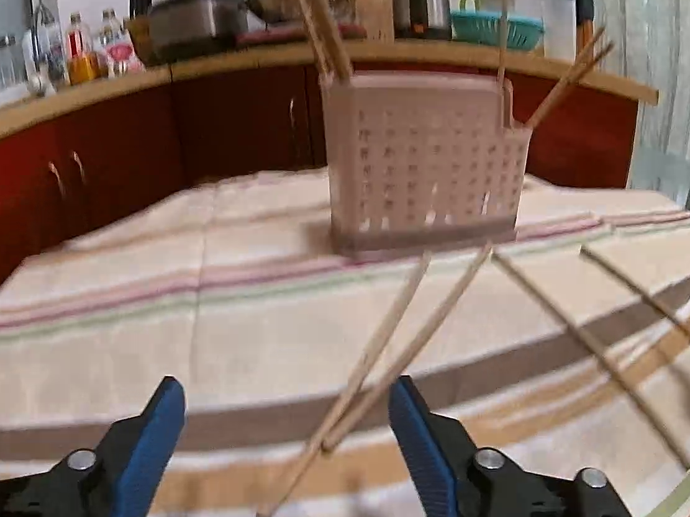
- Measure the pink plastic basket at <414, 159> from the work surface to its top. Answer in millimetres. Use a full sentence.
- The pink plastic basket at <414, 159> rises 143 mm from the work surface.
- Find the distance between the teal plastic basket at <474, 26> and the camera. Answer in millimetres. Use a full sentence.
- Measured from the camera, the teal plastic basket at <474, 26> is 740 mm away.
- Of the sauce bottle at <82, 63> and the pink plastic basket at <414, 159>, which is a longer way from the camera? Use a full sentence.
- Out of the sauce bottle at <82, 63> and the pink plastic basket at <414, 159>, the one further from the camera is the sauce bottle.
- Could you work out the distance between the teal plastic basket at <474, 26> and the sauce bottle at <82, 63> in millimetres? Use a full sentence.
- A string stretched from the teal plastic basket at <474, 26> to the sauce bottle at <82, 63> would measure 1138 mm.
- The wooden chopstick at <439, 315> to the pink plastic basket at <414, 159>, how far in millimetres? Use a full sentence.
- A straight line from the wooden chopstick at <439, 315> to the pink plastic basket at <414, 159> would be 117 mm long.
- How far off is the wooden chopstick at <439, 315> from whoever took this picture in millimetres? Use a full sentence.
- The estimated depth of the wooden chopstick at <439, 315> from the camera is 247 mm.
